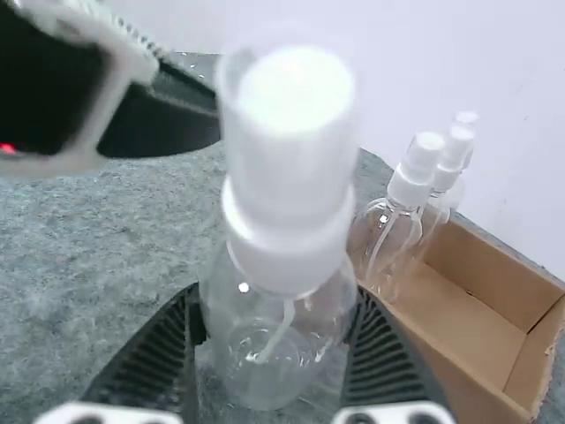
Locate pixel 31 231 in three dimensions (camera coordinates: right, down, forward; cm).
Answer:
(-18.3, 1.3, 28.2)

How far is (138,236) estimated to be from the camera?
309 mm

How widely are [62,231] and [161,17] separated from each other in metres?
0.742

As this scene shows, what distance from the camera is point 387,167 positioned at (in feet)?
1.880

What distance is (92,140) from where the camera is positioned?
0.110m

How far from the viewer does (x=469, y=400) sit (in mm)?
230

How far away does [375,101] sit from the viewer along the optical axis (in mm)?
585

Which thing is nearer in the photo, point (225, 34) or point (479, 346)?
point (479, 346)

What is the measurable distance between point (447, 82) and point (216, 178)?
323mm

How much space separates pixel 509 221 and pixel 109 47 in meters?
0.515

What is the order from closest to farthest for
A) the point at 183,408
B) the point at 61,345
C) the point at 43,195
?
the point at 183,408 < the point at 61,345 < the point at 43,195

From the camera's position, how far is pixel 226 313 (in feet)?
0.373

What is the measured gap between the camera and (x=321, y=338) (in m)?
0.117

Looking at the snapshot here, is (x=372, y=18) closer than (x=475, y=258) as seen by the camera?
No

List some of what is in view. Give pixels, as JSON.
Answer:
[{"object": "clear bottle", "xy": [274, 354]}]

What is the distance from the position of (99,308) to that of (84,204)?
0.345 feet

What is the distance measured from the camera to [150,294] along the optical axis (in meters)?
0.271

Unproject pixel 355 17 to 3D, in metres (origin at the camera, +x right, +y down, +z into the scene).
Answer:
(0.092, -0.279, 0.570)
